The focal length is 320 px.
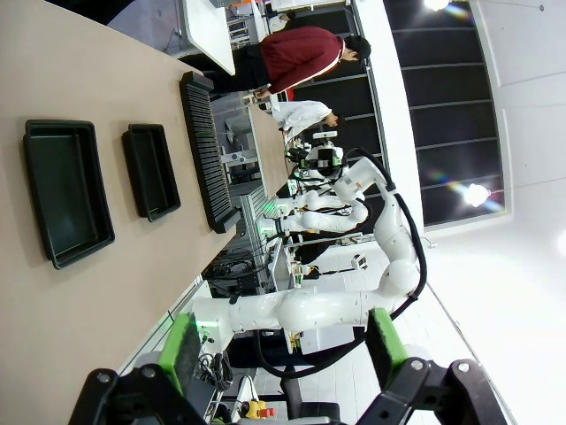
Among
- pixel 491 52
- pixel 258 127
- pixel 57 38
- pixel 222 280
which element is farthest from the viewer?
pixel 491 52

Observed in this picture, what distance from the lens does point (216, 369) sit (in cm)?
105.1

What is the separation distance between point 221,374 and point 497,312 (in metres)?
3.350

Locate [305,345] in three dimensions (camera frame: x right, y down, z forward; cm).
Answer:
(20.7, 89.8, 216.1)

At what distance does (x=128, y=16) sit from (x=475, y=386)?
7.885 ft

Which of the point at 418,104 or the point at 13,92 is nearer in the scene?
the point at 13,92

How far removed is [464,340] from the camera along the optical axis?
2805 millimetres

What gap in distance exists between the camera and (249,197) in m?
1.895

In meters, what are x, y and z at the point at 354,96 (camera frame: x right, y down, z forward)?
(1.263, -2.001, 4.857)

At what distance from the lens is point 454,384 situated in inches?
3.55

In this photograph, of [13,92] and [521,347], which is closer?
[13,92]

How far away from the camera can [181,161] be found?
830 mm

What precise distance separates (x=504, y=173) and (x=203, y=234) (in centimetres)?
557.4

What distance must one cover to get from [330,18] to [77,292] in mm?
5297

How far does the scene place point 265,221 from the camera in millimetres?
2096

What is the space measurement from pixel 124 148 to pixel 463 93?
5583 mm

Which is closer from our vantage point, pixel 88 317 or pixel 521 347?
pixel 88 317

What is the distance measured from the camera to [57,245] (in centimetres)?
36.8

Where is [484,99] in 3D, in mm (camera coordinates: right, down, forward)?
(3570, -2056, 4446)

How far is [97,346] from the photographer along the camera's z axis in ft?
1.359

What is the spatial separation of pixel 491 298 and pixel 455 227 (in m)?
2.028

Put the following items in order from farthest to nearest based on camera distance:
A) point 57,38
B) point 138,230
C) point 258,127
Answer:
point 258,127
point 138,230
point 57,38

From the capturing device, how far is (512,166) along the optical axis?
14.072ft
